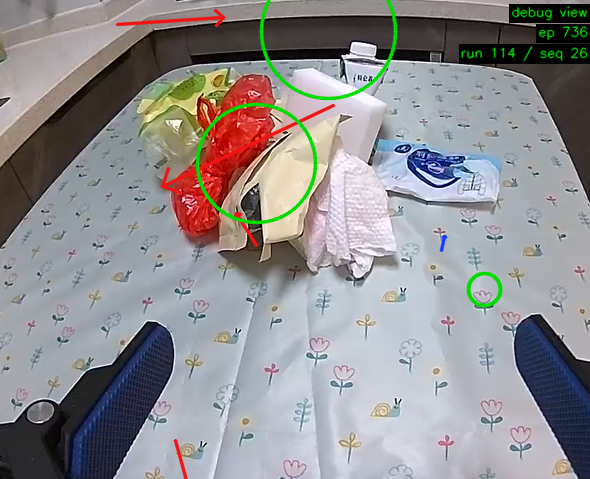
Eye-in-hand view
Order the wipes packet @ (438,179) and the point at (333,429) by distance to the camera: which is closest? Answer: point at (333,429)
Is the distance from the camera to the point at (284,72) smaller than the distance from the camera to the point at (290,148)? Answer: No.
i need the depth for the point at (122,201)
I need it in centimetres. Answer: 47.7
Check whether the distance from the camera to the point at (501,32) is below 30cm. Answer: No.
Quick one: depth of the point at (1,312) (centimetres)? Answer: 37.2
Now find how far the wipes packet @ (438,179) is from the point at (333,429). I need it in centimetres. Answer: 26.0
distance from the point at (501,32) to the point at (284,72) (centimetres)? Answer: 47.9
